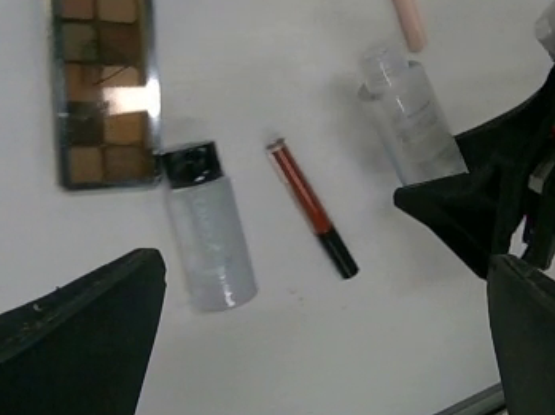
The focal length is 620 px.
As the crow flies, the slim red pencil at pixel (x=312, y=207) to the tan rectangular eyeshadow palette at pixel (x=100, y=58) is six inches.
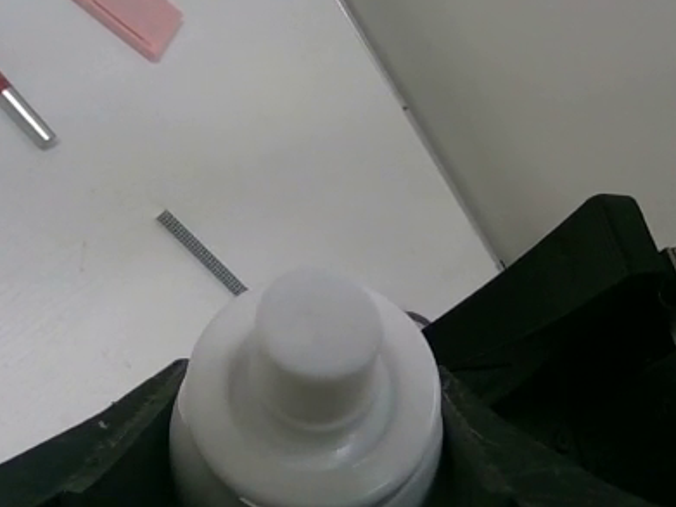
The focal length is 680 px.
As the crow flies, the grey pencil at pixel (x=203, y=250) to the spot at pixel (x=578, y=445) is fourteen inches.
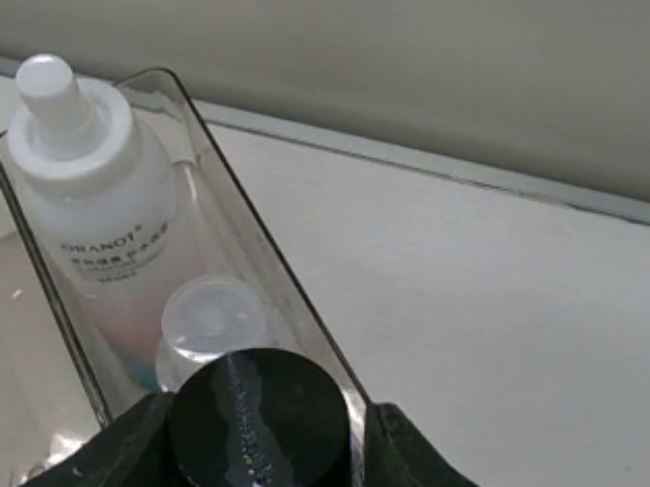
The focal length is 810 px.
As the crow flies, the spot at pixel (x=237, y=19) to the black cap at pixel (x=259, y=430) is eleven inches.
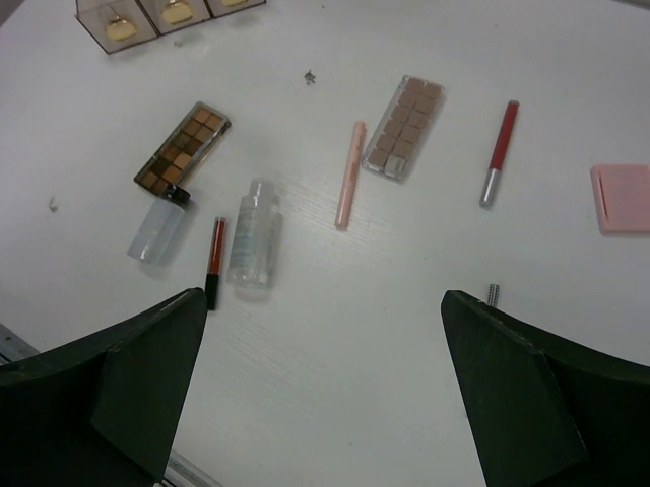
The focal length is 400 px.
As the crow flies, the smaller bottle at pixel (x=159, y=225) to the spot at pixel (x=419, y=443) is thirteen inches.
